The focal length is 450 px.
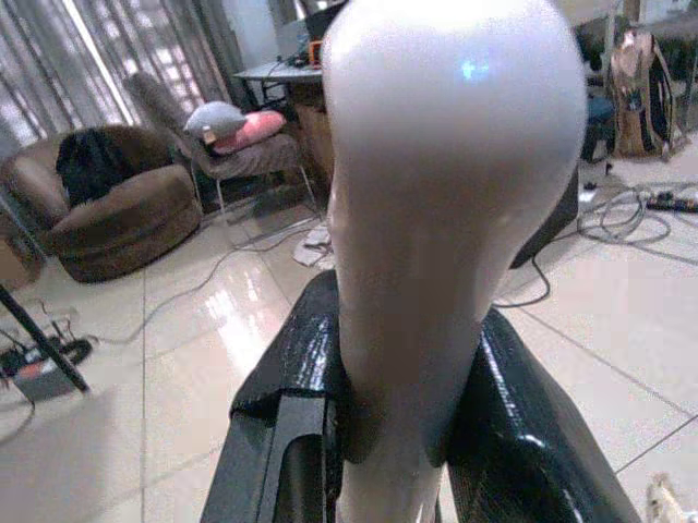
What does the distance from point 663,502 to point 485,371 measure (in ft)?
2.909

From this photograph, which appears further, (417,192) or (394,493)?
(394,493)

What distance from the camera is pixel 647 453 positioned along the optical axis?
0.790 meters

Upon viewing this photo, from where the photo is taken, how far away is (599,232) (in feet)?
4.391

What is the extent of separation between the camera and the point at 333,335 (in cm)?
6.4

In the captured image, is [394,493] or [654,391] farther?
[654,391]

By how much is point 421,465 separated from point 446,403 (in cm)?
1.7

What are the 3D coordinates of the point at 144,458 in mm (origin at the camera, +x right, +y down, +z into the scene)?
(-511, 481, 1079)

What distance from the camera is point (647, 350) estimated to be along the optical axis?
37.65 inches

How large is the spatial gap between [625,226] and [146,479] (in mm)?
1467

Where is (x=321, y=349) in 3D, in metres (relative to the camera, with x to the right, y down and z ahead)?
(-0.005, 0.012, 0.062)

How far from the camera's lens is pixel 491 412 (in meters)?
0.058

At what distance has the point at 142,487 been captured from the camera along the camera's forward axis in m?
1.006

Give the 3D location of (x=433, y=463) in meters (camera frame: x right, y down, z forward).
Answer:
(0.014, 0.034, 0.075)

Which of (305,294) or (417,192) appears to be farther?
(305,294)

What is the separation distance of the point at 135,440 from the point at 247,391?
127.6 centimetres

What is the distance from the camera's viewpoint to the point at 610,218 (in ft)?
4.537

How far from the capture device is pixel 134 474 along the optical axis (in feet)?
3.429

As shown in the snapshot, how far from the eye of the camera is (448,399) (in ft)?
0.208

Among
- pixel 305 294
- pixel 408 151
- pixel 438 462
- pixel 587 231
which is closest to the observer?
pixel 408 151

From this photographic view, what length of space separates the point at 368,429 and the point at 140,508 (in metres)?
1.134

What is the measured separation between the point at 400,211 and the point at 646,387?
104.9 centimetres

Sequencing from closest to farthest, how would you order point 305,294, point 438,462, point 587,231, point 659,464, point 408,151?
point 408,151
point 438,462
point 305,294
point 659,464
point 587,231
